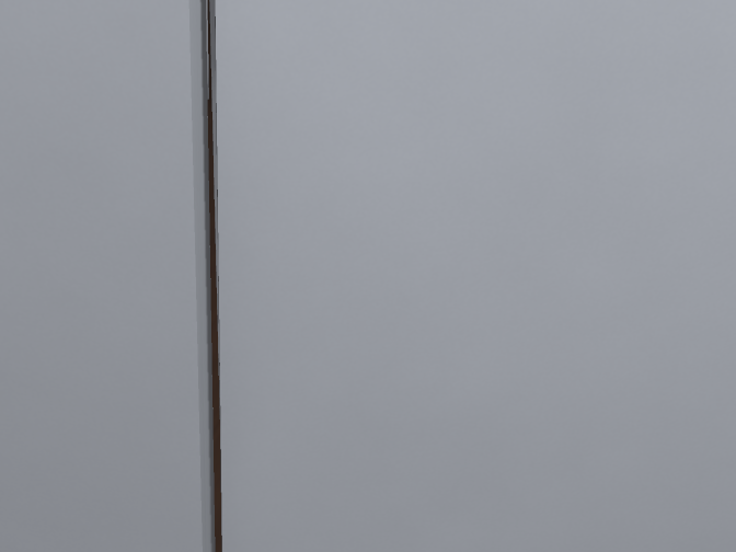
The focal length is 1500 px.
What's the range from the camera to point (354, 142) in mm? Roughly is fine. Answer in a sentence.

Relative to the camera, point (354, 142) sits at a depth of 257mm.

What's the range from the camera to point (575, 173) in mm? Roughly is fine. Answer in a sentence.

Relative to the camera, point (575, 173) sits at a depth of 265mm.

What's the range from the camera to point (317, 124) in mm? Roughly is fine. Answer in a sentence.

Relative to the camera, point (317, 124) sits at a depth of 254mm.

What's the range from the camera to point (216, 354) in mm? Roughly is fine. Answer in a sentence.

Relative to the camera, point (216, 354) sits at a depth of 422mm.

